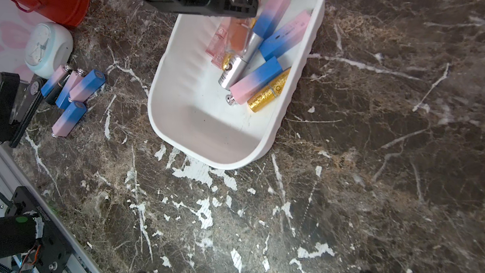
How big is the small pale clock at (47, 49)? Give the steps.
Physical span ≈ 10.1 cm
Edges: (36, 74), (60, 25)
Span in pixels = √((60 - 36)² + (74 - 25)²) = 55 px
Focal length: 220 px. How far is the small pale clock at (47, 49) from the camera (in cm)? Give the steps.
Depth = focal length · physical span / span in pixels = 220 · 10.1 / 55 = 40.4 cm
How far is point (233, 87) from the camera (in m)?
0.28
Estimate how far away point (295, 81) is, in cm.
23.4
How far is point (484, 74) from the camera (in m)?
0.21
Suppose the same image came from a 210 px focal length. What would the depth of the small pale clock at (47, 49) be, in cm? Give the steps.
Depth = focal length · physical span / span in pixels = 210 · 10.1 / 55 = 38.6 cm
